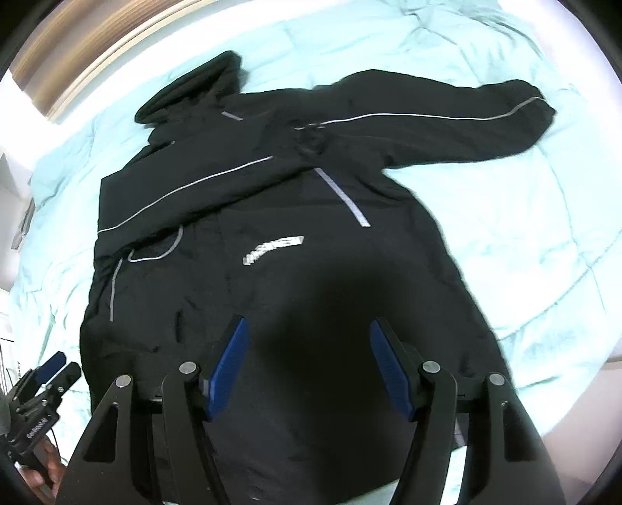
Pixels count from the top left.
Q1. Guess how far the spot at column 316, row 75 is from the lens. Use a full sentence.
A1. The distance from the camera to the spot at column 316, row 75 is 44.4 centimetres.

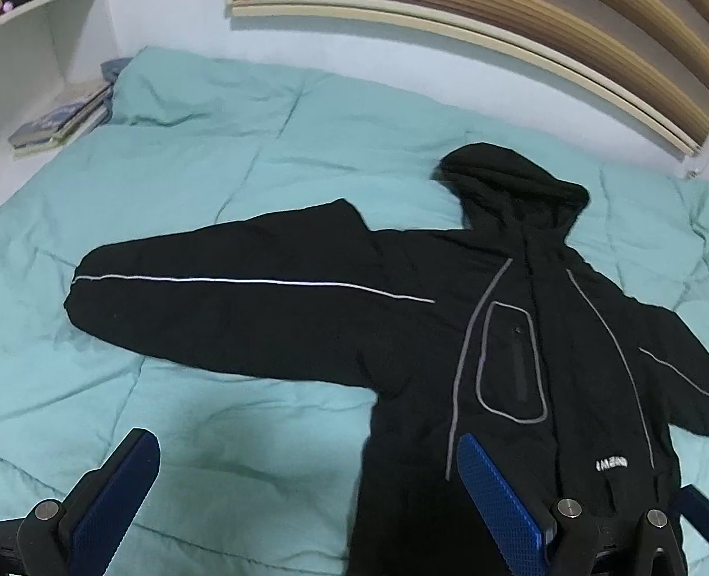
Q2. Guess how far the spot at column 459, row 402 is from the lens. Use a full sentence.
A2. The distance from the camera to the spot at column 459, row 402 is 36.2 centimetres.

